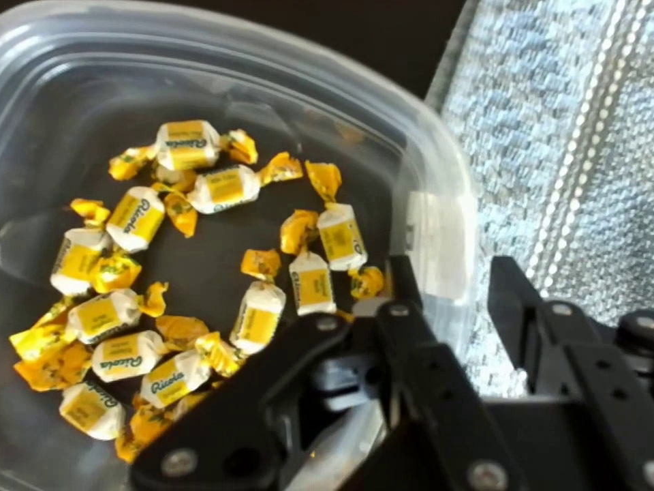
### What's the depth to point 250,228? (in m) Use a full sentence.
From the lens, point 250,228 is about 0.198 m away.

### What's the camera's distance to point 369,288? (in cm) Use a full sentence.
The camera sees point 369,288 at a depth of 18.9 cm.

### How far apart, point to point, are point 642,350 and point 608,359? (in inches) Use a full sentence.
The estimated distance from point 608,359 to point 642,350 is 0.9 in.

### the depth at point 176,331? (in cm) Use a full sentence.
The range from the camera to point 176,331 is 19.1 cm.

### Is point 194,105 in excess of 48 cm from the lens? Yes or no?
no

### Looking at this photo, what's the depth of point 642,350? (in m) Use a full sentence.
From the viewpoint of this photo, point 642,350 is 0.111 m away.

